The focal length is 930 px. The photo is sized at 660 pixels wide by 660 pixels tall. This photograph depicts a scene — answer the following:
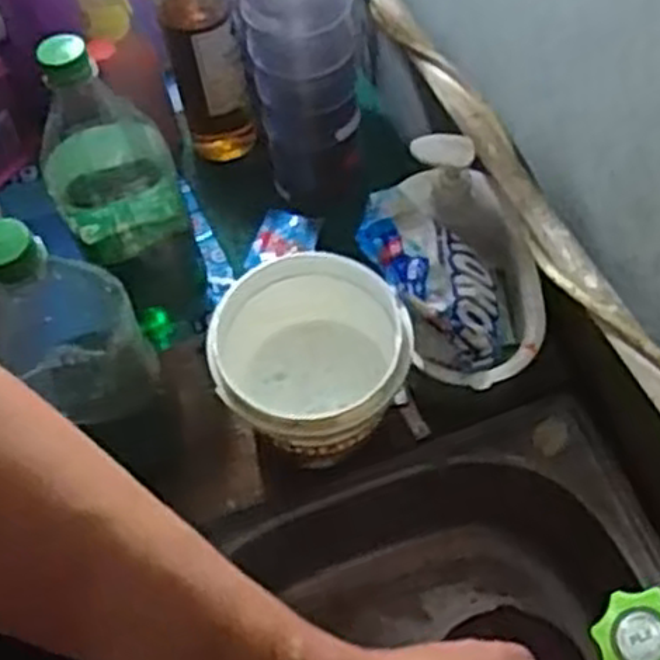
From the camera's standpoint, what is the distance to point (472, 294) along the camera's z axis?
69.2 cm

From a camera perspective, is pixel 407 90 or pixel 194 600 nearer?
pixel 194 600

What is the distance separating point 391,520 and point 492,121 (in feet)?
1.16

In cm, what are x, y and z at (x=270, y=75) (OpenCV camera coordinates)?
(-4.6, -20.1, 73.6)

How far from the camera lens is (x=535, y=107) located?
697 mm

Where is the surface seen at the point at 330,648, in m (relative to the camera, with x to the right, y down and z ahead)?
(0.001, 0.125, 0.367)

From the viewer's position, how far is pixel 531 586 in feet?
2.79

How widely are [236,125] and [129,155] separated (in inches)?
8.01

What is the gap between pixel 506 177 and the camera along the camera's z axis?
2.168ft

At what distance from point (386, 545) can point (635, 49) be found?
479 millimetres

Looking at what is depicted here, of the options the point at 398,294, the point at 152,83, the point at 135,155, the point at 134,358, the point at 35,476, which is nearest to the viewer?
the point at 35,476

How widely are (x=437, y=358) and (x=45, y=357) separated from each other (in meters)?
0.27

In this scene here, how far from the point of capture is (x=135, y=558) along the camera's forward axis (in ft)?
1.18

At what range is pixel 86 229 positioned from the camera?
26.17 inches

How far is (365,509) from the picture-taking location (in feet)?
2.65

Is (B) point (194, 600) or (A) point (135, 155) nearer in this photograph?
(B) point (194, 600)

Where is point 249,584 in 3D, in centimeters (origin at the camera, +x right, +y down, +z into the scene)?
(-3.1, 10.0, 37.0)

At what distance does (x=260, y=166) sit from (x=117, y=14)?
0.20 m

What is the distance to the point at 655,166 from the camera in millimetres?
546

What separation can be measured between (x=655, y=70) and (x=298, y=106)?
328mm

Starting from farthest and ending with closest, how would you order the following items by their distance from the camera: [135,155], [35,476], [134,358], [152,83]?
[152,83] → [135,155] → [134,358] → [35,476]

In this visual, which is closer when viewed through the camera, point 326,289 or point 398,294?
point 398,294

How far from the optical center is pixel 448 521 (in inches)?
32.47
